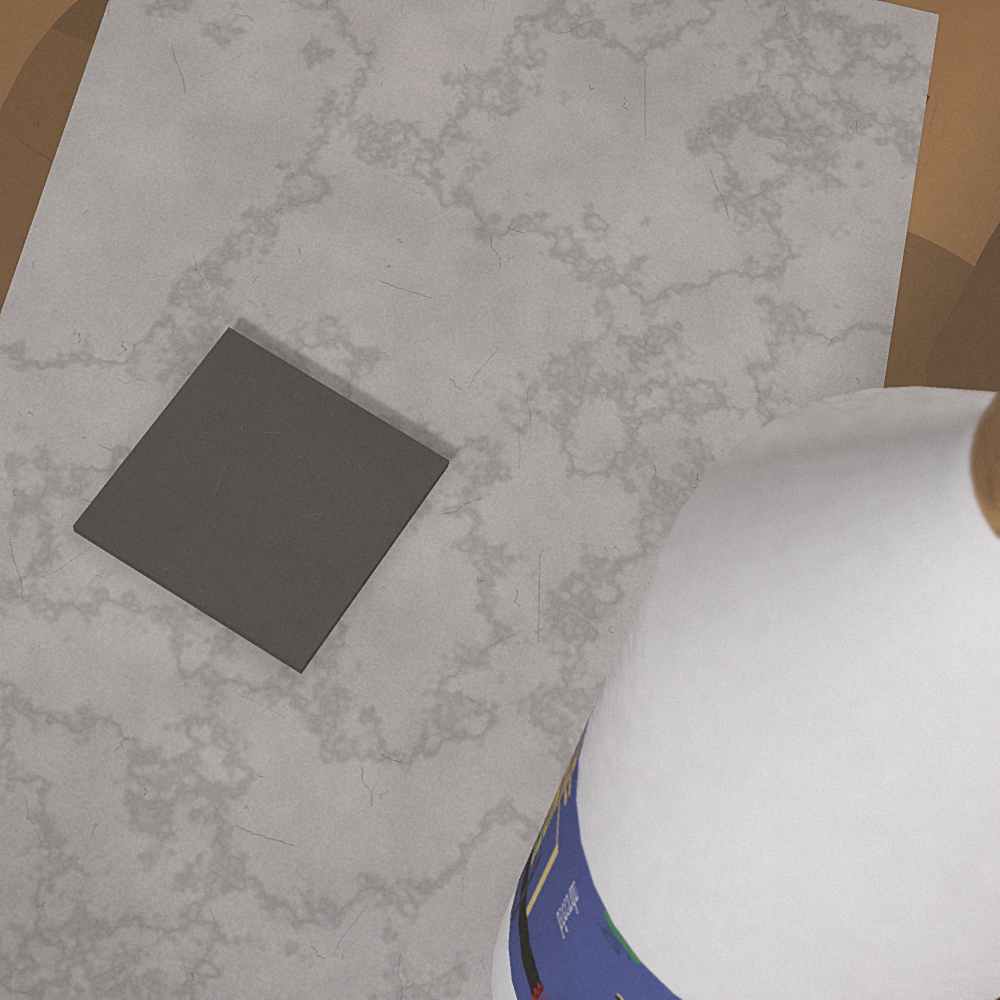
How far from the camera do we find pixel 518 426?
594 millimetres

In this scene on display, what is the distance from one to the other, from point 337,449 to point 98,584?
0.232 ft

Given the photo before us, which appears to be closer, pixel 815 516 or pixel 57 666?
pixel 815 516

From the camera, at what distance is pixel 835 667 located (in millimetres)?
291

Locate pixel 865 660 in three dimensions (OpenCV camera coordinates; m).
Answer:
(0.047, 0.021, 0.287)

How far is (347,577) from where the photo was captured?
0.57 metres

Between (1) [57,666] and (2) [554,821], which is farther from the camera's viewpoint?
(1) [57,666]

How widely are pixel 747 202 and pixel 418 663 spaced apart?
0.17 m

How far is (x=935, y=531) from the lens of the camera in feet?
0.91

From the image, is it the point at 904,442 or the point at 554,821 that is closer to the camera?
the point at 904,442

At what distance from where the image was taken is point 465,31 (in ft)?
2.11

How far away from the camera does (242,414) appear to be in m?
0.58

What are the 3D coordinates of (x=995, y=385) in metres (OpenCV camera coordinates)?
(0.137, -0.032, 0.614)

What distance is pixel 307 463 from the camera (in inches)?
22.80

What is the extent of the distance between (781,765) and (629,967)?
101 mm

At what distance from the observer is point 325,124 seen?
0.63m

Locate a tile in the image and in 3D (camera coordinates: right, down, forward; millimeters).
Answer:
[262,499], at (-61, 0, 574)

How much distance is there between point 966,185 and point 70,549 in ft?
0.90
